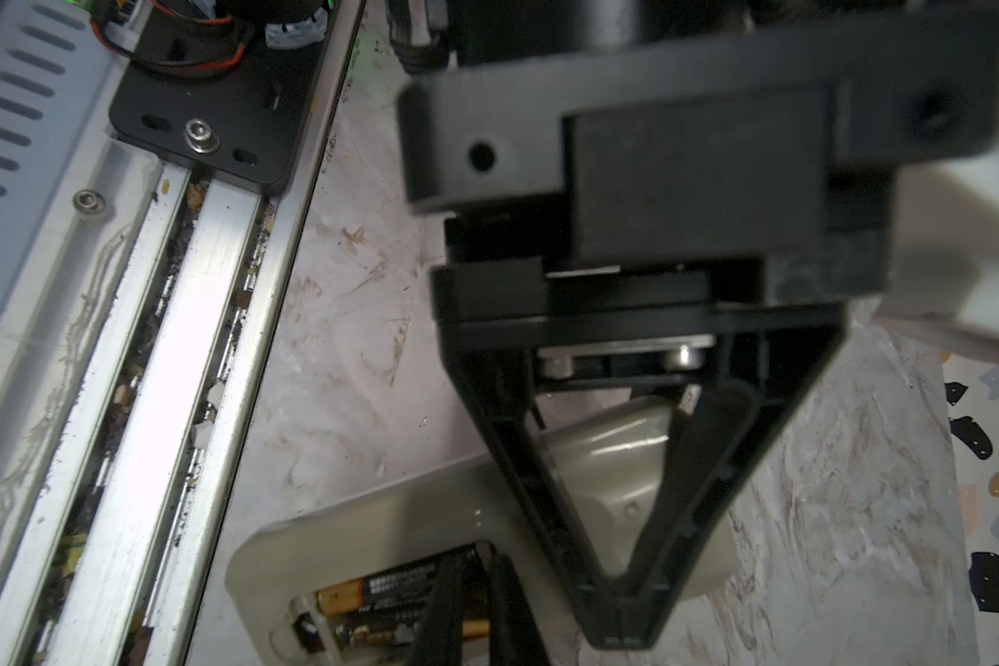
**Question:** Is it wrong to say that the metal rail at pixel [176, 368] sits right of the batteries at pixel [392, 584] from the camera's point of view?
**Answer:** yes

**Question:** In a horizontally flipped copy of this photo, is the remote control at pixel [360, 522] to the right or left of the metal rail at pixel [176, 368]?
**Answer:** left

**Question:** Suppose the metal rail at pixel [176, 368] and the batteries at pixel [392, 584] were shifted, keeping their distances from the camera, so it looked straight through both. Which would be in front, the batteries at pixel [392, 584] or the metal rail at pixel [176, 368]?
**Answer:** the batteries

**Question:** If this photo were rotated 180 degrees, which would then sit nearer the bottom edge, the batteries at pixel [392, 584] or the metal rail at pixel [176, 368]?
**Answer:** the metal rail

